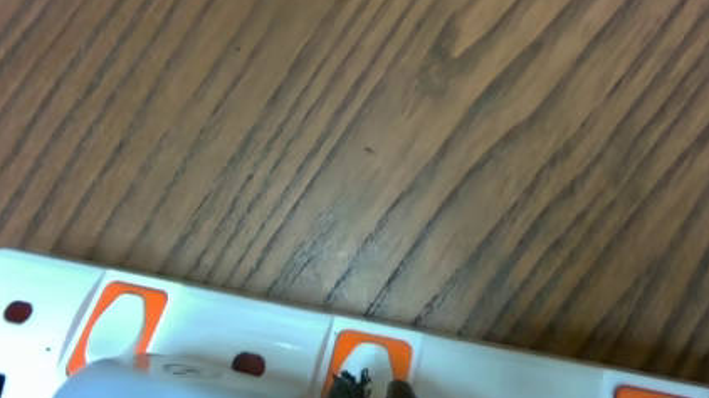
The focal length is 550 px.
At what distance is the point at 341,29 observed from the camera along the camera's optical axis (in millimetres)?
150

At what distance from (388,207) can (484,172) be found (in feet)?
0.083

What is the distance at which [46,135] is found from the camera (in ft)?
0.533

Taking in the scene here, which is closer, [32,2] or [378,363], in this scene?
[378,363]

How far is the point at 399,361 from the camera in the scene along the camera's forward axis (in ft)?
0.352

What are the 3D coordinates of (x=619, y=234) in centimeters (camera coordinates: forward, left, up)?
(12.4, -6.2, -0.8)

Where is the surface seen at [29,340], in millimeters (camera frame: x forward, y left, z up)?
(121, 71, -31)

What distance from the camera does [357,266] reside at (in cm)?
13.6

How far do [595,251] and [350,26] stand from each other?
0.086m

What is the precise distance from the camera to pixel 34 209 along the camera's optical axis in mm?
158

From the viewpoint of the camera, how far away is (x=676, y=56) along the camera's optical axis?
13.0 cm

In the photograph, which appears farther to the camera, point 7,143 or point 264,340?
point 7,143

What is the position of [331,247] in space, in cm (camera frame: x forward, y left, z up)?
(13.8, 0.5, -1.2)

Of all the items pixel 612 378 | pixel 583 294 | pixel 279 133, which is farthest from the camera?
pixel 279 133

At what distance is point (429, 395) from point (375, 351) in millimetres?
14

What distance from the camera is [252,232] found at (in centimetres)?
14.3

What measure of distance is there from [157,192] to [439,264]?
79 millimetres

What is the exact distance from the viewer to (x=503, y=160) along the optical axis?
0.133 m

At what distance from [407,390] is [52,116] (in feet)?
0.441

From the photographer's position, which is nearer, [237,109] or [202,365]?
[202,365]

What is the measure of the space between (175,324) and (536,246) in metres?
0.084

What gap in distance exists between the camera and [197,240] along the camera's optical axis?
0.479ft

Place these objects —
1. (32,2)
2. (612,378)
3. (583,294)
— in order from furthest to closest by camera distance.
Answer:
(32,2) > (583,294) > (612,378)
